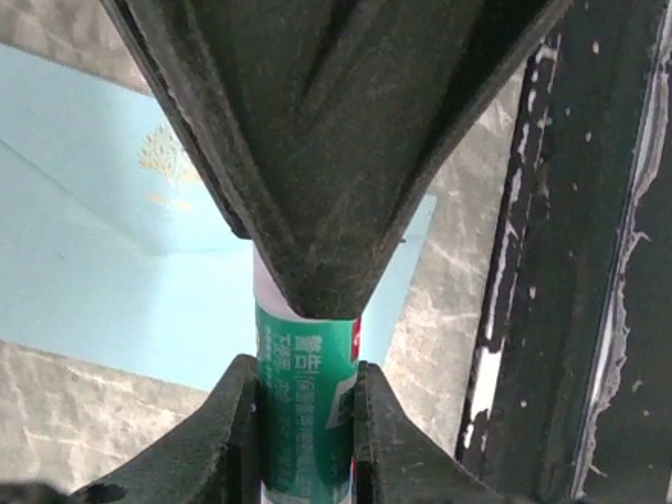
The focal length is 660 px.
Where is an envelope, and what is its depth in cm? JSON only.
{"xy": [37, 235], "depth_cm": 25.9}
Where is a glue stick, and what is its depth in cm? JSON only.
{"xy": [306, 356], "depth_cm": 11.5}
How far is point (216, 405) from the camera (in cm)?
11.0
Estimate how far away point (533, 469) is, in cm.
32.3
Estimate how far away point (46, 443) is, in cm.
27.0
